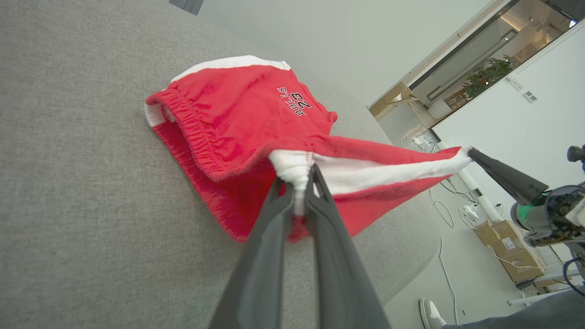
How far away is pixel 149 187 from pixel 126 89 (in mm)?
93

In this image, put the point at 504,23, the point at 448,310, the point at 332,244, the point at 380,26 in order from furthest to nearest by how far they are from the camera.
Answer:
the point at 504,23 > the point at 448,310 > the point at 380,26 > the point at 332,244

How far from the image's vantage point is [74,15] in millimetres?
195

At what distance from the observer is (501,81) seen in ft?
8.97

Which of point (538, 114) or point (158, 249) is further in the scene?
point (538, 114)

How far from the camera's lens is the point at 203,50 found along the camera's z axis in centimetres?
29.2

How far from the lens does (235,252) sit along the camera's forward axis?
7.03 inches

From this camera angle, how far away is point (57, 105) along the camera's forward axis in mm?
147

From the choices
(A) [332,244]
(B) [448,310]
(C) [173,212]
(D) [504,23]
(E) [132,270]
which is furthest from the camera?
(D) [504,23]

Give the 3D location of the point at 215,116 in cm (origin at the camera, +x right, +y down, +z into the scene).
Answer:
(-7.1, -3.8, 20.6)

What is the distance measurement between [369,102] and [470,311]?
1.19m

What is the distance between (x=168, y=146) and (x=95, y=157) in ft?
0.16

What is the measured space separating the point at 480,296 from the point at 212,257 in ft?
5.58

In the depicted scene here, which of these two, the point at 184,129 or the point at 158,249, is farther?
the point at 184,129

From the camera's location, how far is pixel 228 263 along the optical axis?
17.2cm

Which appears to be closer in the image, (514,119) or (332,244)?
(332,244)

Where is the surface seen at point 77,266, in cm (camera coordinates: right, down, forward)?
(-11.9, 6.1, 11.7)

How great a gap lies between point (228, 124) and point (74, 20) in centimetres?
16.8

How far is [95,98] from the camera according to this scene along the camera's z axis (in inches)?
6.54

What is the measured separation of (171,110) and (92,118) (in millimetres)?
54

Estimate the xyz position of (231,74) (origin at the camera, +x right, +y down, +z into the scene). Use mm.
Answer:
(-71, -97, 259)

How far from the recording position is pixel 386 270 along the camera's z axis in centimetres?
30.9

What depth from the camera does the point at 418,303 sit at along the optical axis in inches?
33.72
